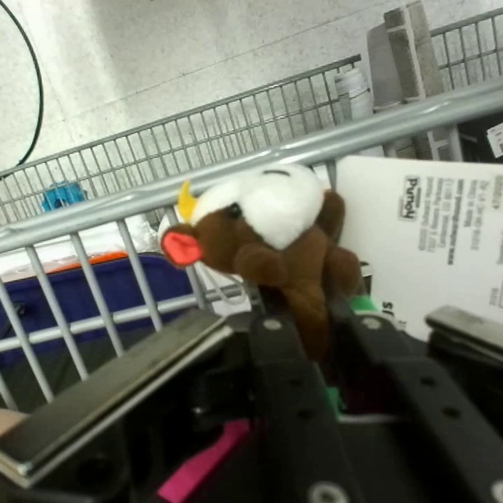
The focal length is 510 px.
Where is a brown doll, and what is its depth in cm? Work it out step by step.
Pixel: (265, 221)
Opposite edges: (205, 191), (355, 294)
Size in the image = sqrt((355 - 205)^2 + (294 - 191)^2) = 182 px
Actual size ≈ 6.1 cm
Distance = focal length * actual size / size in the image = 510 * 6.1 / 182 = 17.1 cm
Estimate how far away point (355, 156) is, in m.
0.174
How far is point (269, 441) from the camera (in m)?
0.082
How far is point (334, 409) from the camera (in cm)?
9.0
